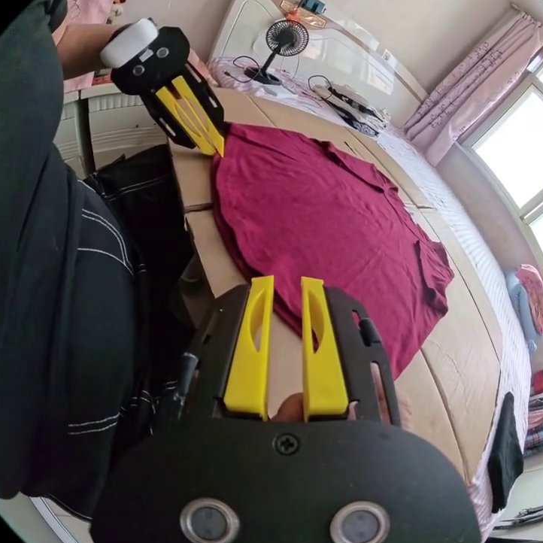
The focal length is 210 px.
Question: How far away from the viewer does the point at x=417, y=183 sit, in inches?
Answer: 41.7 in.

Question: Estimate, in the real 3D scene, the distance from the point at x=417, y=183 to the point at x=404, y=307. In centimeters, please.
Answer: 116.6 cm.

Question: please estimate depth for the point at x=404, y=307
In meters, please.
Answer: 0.333 m.

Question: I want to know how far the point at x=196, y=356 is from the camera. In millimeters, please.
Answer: 72 mm.

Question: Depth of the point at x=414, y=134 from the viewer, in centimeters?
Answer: 183.2 cm.

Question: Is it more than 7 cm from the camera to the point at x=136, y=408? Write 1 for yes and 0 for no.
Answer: 1

